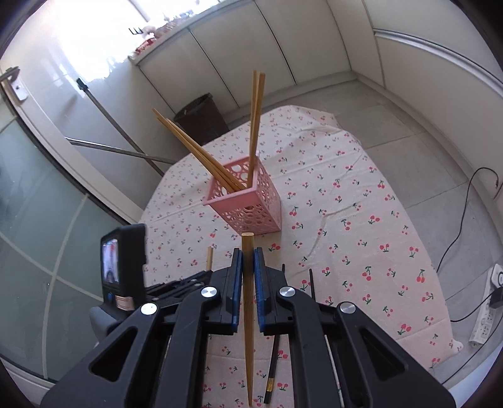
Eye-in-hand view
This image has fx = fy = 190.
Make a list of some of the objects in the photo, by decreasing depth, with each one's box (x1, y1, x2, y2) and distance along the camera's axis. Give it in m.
black trash bin: [174, 93, 229, 145]; 0.926 m
pink plastic basket: [203, 157, 281, 235]; 0.254 m

